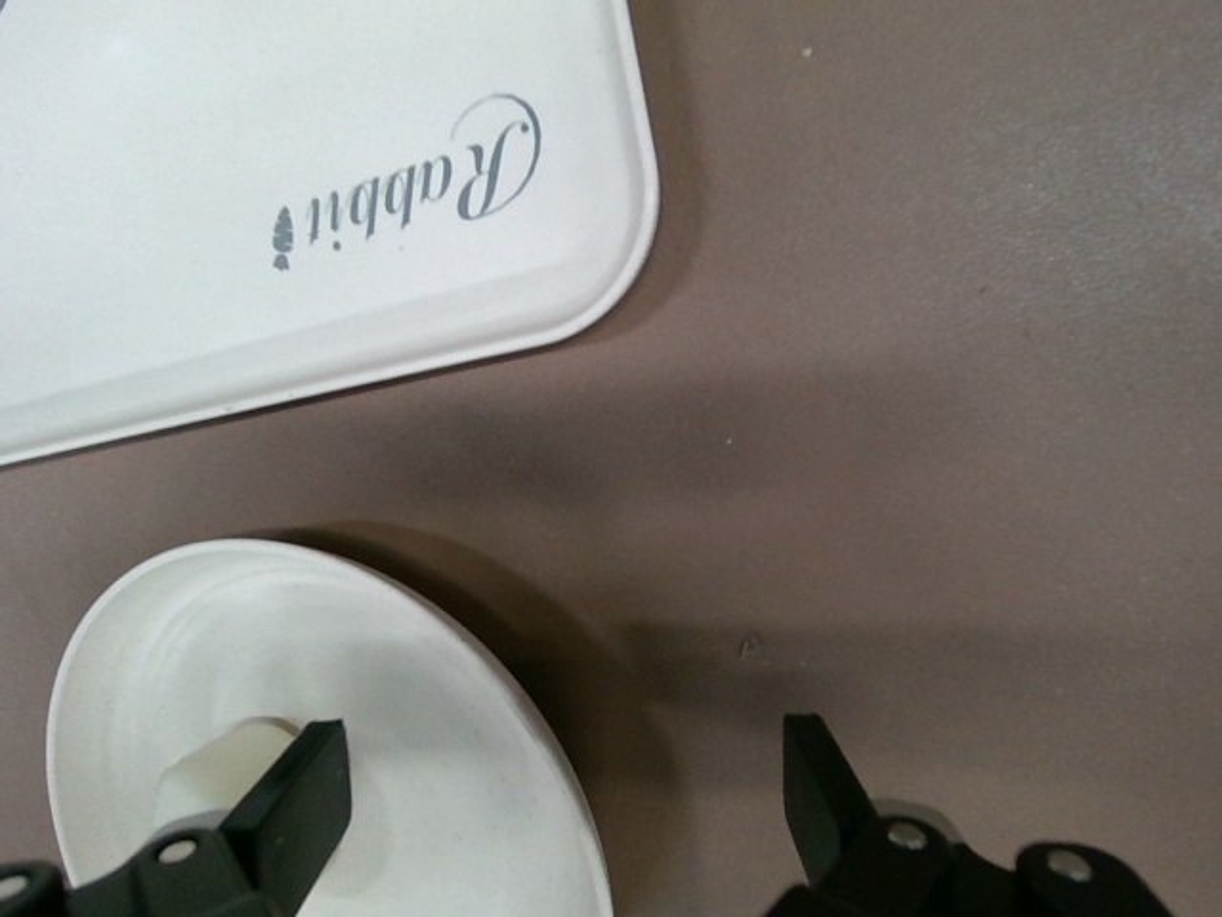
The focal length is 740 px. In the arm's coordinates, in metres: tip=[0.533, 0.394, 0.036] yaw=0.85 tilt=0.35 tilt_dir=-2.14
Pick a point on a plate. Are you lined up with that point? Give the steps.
Plate: at (382, 707)
Going straight down, the gripper lands at: (623, 658)
Error right in the image ≈ -0.075 m
Error up in the image ≈ -0.025 m
Image right, in the arm's axes = (cos(yaw), sin(yaw)) = (cos(0.85), sin(0.85)) = (0.660, 0.751)
Image up, in the arm's axes = (-sin(yaw), cos(yaw)) = (-0.751, 0.660)
Move = error right × image right + error up × image up = -0.075 × (0.660, 0.751) + (-0.025) × (-0.751, 0.660) = (-0.031, -0.073) m
New position = tip + move = (0.533, 0.394) + (-0.031, -0.073) = (0.502, 0.321) m
Distance to move = √((-0.031)² + (-0.073)²) = 0.079 m
Lined up (within 0.02 m)? 0.079 ≥ 0.02, so no
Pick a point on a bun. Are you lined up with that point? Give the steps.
Bun: at (230, 751)
Going straight down, the gripper lands at: (623, 658)
Error right in the image ≈ -0.122 m
Error up in the image ≈ -0.039 m
Image right, in the arm's axes = (cos(yaw), sin(yaw)) = (cos(0.85), sin(0.85)) = (0.660, 0.751)
Image up, in the arm's axes = (-sin(yaw), cos(yaw)) = (-0.751, 0.660)
Move = error right × image right + error up × image up = -0.122 × (0.660, 0.751) + (-0.039) × (-0.751, 0.660) = (-0.051, -0.117) m
New position = tip + move = (0.533, 0.394) + (-0.051, -0.117) = (0.482, 0.277) m
Distance to move = √((-0.051)² + (-0.117)²) = 0.128 m
Lined up (within 0.02 m)? 0.128 ≥ 0.02, so no
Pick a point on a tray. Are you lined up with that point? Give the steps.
Tray: at (230, 172)
Going straight down, the gripper lands at: (623, 658)
Error right in the image ≈ -0.115 m
Error up in the image ≈ 0.134 m
Image right, in the arm's axes = (cos(yaw), sin(yaw)) = (cos(0.85), sin(0.85)) = (0.660, 0.751)
Image up, in the arm's axes = (-sin(yaw), cos(yaw)) = (-0.751, 0.660)
Move = error right × image right + error up × image up = -0.115 × (0.660, 0.751) + 0.134 × (-0.751, 0.660) = (-0.177, 0.002) m
New position = tip + move = (0.533, 0.394) + (-0.177, 0.002) = (0.356, 0.396) m
Distance to move = √((-0.177)² + 0.002²) = 0.177 m
Lined up (within 0.02 m)? 0.177 ≥ 0.02, so no
